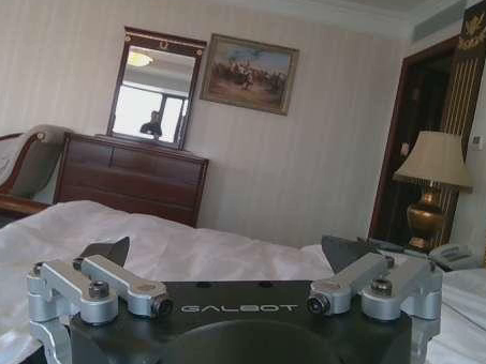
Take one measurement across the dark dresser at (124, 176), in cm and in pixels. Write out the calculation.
Actual size ≈ 112.5 cm
Edge pixels: (60, 165), (202, 190)
Size in the image = √((202 − 60)² + (190 − 165)²) = 144 px
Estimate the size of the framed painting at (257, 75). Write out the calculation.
Actual size ≈ 77.0 cm
Edge pixels: (207, 66), (292, 82)
Size in the image = √((292 − 207)² + (82 − 66)²) = 86 px
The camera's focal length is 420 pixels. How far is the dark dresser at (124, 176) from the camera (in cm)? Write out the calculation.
Depth = focal length × actual size ÷ size in the image = 420 × 112.5 ÷ 144 = 328.1 cm
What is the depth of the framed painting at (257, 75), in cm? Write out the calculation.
Depth = focal length × actual size ÷ size in the image = 420 × 77.0 ÷ 86 = 376.0 cm
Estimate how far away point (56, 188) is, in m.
3.287
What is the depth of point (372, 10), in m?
3.753
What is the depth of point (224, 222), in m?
3.753
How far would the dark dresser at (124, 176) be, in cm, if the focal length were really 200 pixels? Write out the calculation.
Depth = focal length × actual size ÷ size in the image = 200 × 112.5 ÷ 144 = 156.2 cm
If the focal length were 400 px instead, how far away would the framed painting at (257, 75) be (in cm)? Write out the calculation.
Depth = focal length × actual size ÷ size in the image = 400 × 77.0 ÷ 86 = 358.1 cm
